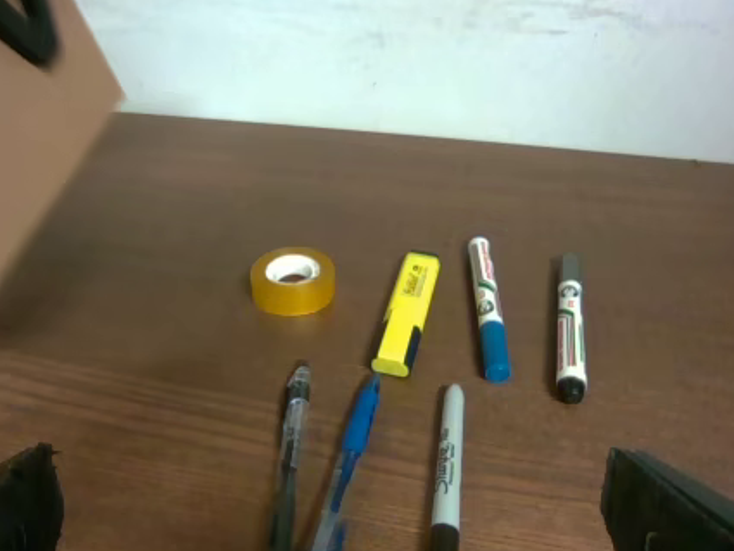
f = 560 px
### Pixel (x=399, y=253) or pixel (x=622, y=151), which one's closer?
pixel (x=399, y=253)

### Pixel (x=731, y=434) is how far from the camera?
30.7 cm

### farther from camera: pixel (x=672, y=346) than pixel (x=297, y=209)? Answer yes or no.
no

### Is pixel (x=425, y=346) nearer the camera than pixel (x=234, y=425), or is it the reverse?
pixel (x=234, y=425)

